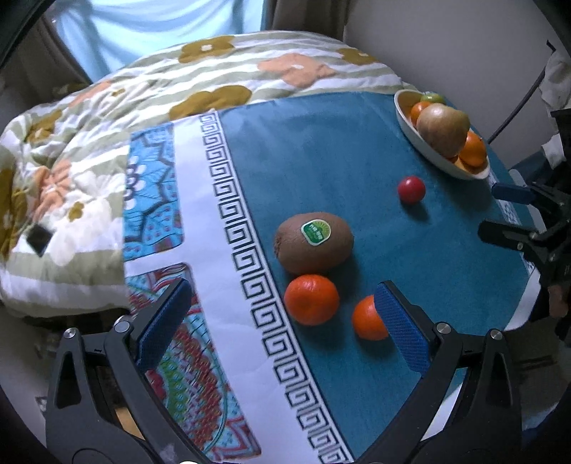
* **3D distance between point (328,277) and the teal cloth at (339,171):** 11.6 cm
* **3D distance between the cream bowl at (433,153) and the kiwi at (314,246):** 21.1 cm
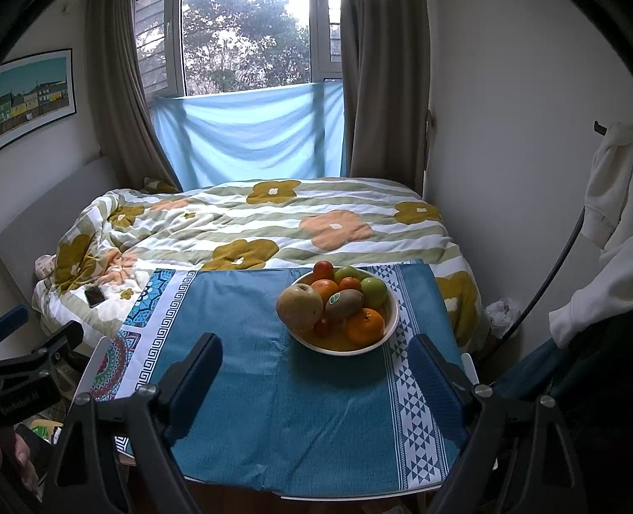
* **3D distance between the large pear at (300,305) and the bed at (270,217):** 80.9 cm
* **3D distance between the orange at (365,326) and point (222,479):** 30.4 cm
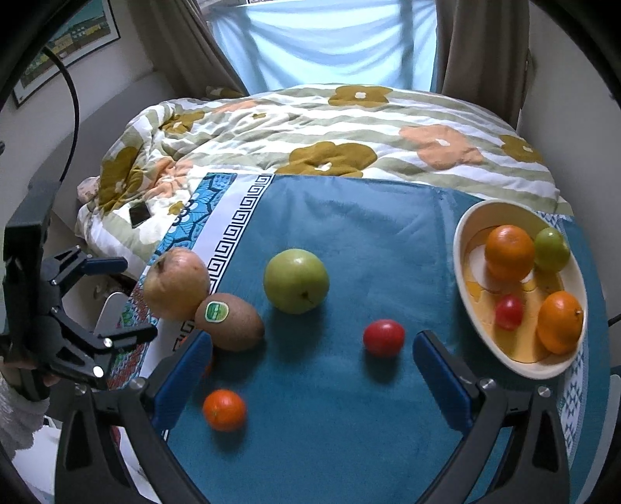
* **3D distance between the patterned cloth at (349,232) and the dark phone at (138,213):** 77.9 cm
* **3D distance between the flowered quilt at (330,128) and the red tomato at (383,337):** 77.2 cm
